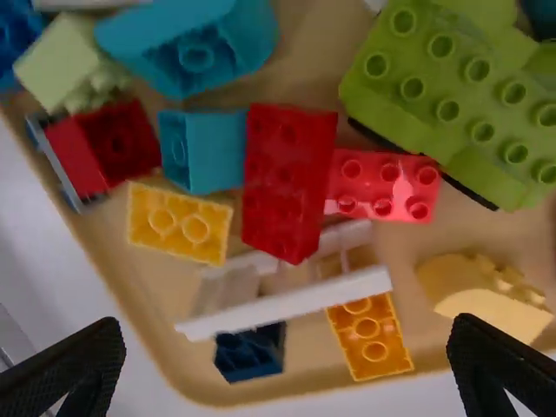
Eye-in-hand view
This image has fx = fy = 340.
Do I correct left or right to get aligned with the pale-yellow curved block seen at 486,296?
right
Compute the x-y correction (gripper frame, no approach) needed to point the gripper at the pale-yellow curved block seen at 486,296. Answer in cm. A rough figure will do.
9 centimetres to the right / 3 centimetres down
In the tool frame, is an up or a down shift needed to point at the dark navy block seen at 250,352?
down
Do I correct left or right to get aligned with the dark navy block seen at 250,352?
left
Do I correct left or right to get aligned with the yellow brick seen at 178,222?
left
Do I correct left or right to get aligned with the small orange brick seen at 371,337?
right
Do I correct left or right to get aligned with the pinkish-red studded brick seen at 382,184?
right
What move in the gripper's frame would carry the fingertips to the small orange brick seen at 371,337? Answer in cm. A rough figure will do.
4 centimetres to the right / 6 centimetres down / 5 centimetres forward
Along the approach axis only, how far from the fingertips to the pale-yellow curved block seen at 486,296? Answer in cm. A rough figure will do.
5 centimetres
